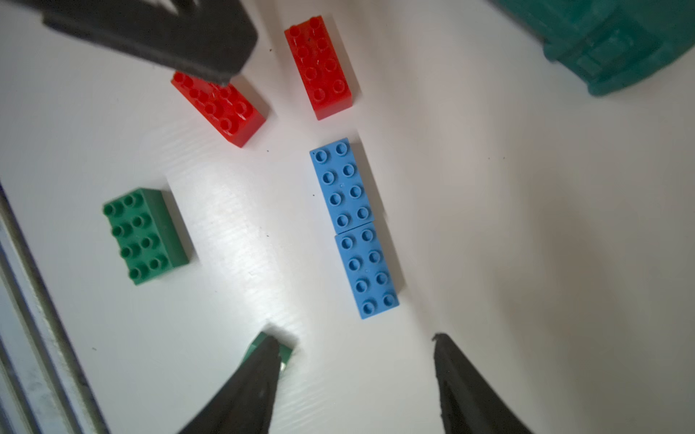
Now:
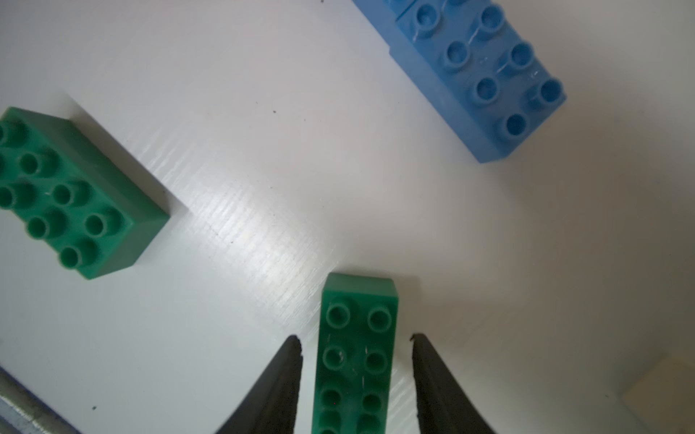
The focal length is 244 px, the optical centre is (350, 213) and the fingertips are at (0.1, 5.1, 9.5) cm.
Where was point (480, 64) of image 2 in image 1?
[365, 271]
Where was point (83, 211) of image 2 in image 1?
[150, 251]
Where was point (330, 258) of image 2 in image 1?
[276, 314]
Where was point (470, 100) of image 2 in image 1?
[354, 288]
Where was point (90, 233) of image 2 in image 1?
[149, 266]
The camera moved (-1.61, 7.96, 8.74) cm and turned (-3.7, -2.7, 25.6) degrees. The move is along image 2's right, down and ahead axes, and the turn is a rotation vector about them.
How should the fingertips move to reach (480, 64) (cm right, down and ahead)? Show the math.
Same point in image 1: (365, 271)
Lens distortion: small, but non-square pixels can throw off triangulation
Estimated depth ~ 9.1 cm
Right of the camera ~ 4.8 cm
Down from the camera ~ -5.2 cm
From the fingertips = (right, down, depth) - fingertips = (4.8, -5.2, 9.1) - (0.1, 5.1, 9.5) = (4.7, -10.3, -0.4) cm
Between the fingers? no
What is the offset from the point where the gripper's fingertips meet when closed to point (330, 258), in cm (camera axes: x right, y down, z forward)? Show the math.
Same point in image 1: (276, 314)
Lens distortion: small, but non-square pixels can throw off triangulation
Estimated depth ~ 12.0 cm
Right of the camera ~ -1.0 cm
Down from the camera ~ 2.0 cm
From the fingertips = (right, down, depth) - fingertips = (-1.0, 2.0, 12.0) - (0.1, 5.1, 9.5) = (-1.1, -3.1, 2.5) cm
Between the fingers? no
